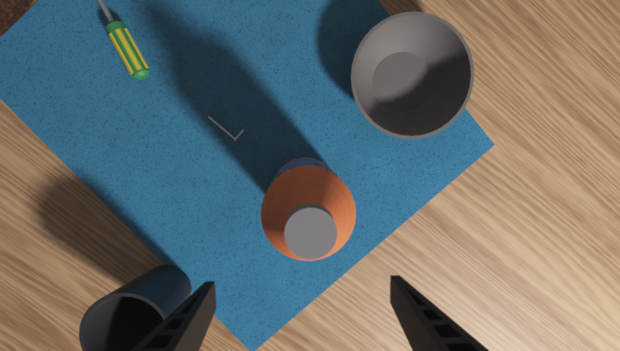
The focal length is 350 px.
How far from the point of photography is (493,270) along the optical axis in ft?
1.207

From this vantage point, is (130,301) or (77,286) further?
(77,286)

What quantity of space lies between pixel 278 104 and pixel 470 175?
0.207 metres

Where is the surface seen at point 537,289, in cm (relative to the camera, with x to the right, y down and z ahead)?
(24.3, 12.2, 37.2)

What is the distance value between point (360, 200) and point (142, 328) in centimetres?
24.0

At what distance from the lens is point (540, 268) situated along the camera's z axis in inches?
14.54

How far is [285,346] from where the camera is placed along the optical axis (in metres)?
0.370

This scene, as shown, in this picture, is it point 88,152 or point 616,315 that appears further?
point 616,315

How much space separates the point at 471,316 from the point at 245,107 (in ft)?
1.059

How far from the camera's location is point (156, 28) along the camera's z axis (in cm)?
32.8

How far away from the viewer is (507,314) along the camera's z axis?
374 millimetres

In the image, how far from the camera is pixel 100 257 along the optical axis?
35.3 centimetres

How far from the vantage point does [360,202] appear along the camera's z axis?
353 mm

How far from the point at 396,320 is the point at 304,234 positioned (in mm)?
234

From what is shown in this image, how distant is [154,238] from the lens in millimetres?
351

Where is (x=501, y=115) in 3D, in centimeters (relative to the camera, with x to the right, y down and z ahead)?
(19.2, -6.0, 35.0)
